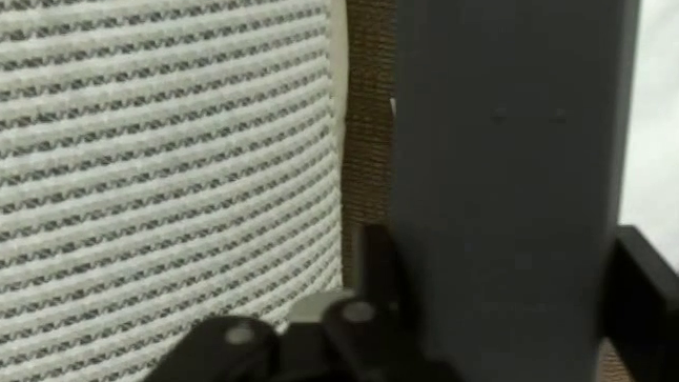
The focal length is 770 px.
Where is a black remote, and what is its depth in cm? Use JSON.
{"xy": [520, 77], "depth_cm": 13.8}
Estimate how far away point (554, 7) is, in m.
0.134
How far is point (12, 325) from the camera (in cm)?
21.3
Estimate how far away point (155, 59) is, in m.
0.212
